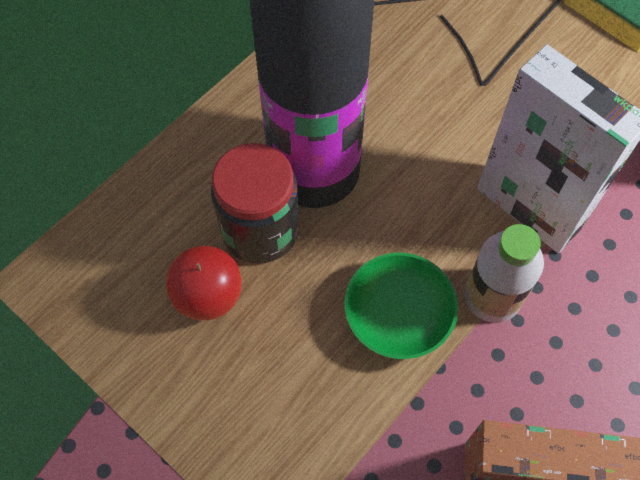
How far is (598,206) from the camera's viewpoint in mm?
773

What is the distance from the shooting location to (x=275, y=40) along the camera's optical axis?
56.5 cm

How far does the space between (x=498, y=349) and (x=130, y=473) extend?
1.072 ft

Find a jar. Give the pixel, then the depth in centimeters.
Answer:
[256, 202], 66.1 centimeters

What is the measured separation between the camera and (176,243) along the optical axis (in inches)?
29.78

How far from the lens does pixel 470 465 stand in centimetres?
64.0

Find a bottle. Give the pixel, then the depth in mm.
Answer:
(504, 273), 646 mm

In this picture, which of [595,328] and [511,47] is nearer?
[595,328]

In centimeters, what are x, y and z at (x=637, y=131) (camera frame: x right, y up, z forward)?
(22.8, 7.8, 58.9)

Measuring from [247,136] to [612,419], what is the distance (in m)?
0.421

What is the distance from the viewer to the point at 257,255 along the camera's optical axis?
0.725 m

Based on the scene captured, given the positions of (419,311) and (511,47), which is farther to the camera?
(511,47)

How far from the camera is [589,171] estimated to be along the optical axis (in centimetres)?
63.4

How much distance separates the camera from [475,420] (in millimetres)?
687

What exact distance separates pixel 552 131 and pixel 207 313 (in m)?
0.314

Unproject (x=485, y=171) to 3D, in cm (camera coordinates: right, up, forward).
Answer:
(15.0, 6.2, 74.7)

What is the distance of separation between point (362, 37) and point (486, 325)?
0.287 m

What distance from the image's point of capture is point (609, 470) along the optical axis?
58.7 cm
